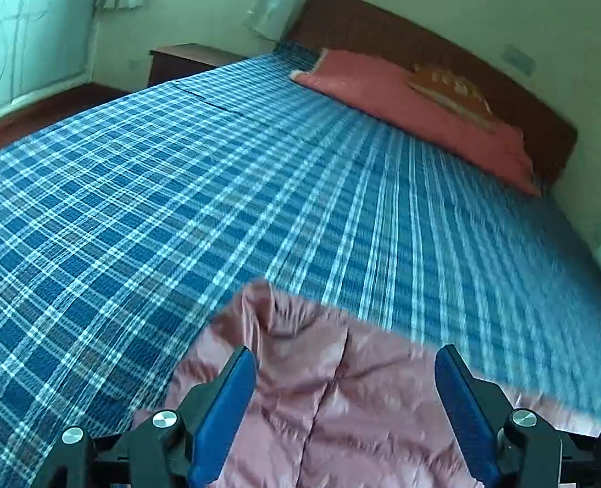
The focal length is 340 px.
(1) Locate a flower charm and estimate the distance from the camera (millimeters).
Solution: I don't see any flower charm in this image.
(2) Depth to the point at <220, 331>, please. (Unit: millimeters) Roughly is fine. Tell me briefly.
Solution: Approximately 251 millimeters.
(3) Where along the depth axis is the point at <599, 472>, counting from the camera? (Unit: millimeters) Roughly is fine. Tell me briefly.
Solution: Maybe 40 millimeters.
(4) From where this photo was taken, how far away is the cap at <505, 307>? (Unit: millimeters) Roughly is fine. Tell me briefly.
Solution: I don't see any cap in this image.
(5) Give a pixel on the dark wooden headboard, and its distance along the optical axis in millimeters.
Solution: <456, 60>, 1282 millimeters
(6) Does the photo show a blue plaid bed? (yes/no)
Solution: yes
